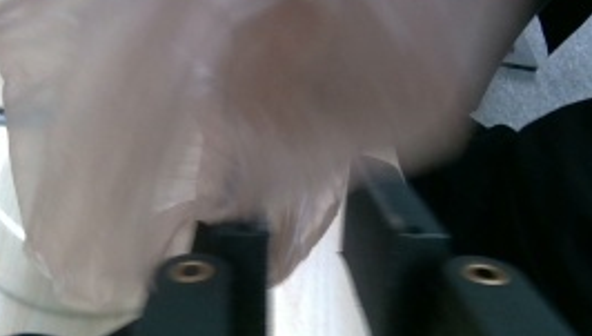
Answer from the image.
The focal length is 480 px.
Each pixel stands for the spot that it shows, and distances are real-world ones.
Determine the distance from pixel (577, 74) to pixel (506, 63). 0.241 m
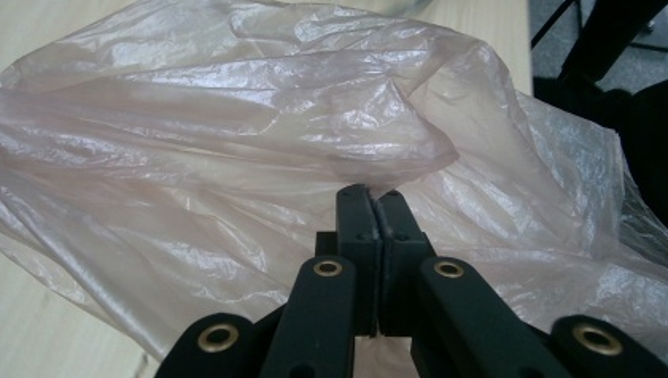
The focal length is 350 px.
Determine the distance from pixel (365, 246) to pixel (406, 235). 0.011 m
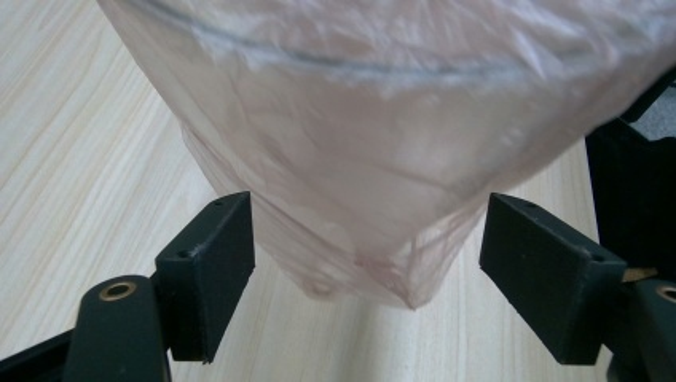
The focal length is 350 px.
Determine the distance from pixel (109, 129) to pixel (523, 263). 0.261 m
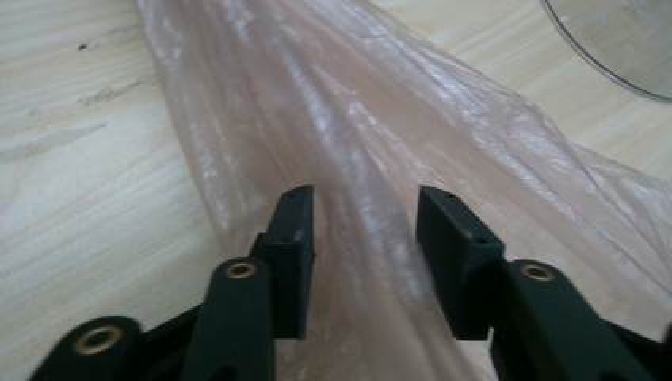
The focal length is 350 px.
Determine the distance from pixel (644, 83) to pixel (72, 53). 0.296 m
